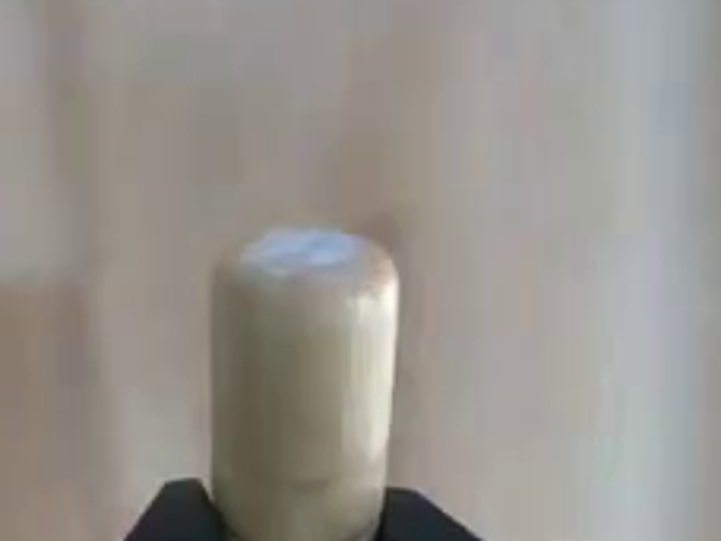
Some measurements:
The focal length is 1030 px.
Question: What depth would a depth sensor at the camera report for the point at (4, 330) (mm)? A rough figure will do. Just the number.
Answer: 147

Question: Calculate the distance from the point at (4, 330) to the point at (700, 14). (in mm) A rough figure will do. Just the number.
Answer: 110

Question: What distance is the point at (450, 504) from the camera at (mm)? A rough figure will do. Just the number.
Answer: 162

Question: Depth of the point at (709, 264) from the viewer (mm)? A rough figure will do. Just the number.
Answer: 163

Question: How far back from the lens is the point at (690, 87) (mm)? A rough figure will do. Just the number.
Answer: 158

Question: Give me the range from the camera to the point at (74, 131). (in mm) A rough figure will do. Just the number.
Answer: 145

